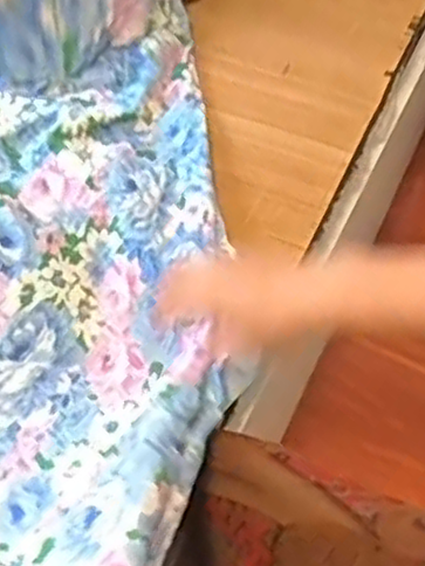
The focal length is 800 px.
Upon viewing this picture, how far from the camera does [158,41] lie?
0.983 metres

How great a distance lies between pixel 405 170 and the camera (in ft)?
4.739

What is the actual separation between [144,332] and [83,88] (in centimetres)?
34.9

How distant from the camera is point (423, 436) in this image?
115.5 centimetres

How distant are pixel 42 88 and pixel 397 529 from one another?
63.3 cm

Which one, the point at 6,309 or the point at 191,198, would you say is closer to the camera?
the point at 6,309

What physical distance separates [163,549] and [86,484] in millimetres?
134

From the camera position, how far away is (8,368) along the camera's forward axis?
0.721 meters

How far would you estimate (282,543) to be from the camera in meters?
0.592

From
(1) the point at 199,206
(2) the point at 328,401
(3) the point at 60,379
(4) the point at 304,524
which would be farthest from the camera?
(2) the point at 328,401

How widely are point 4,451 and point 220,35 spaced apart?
60.2 centimetres

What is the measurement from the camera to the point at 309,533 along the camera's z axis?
0.586 meters

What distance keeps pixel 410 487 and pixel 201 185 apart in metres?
0.609

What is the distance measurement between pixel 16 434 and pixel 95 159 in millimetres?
308

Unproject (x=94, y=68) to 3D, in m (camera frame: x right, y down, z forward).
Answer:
(-0.139, -0.254, 0.964)

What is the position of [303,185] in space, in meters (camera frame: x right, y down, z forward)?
(0.100, -0.107, 0.873)

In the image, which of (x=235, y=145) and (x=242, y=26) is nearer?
(x=235, y=145)

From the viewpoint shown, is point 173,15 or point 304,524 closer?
point 304,524

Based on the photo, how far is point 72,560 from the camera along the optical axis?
0.517 meters

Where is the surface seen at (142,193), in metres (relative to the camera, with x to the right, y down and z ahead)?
(-0.071, -0.091, 0.826)

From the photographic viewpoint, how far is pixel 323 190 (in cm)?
86.8

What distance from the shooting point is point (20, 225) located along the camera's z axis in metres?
0.768

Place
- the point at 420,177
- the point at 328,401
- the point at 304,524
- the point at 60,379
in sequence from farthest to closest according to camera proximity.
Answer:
the point at 420,177 → the point at 328,401 → the point at 60,379 → the point at 304,524
